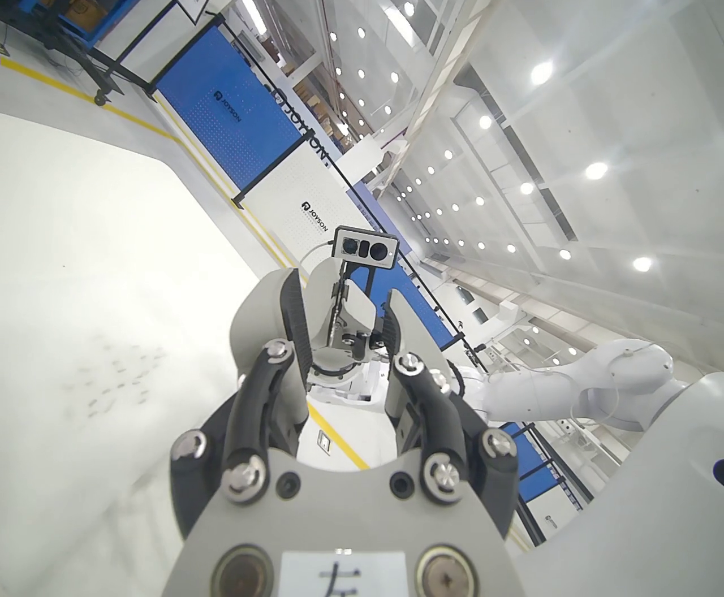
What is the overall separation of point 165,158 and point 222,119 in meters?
0.930

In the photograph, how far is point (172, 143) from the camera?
8.341 ft

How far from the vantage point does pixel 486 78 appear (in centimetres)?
412.7

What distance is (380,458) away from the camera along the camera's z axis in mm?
2268

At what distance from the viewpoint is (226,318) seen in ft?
1.516

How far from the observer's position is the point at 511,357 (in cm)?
649.9

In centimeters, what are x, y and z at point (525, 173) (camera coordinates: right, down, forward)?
(312.0, -224.4, 470.9)

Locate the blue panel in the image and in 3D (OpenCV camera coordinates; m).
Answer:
(226, 119), at (-1.347, -1.925, 2.810)

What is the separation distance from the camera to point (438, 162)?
242.30 inches

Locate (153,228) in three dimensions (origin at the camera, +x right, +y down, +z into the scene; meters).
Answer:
(-0.322, -0.114, 0.425)

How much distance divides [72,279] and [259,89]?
10.971 feet

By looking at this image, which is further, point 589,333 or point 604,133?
point 589,333

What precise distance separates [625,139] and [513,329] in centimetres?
438.7

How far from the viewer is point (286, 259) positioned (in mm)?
3322

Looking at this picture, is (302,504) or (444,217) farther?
(444,217)

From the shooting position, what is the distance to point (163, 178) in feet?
1.793

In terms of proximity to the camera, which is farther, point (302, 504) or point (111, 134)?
point (111, 134)

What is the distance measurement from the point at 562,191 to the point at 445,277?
10.733 feet
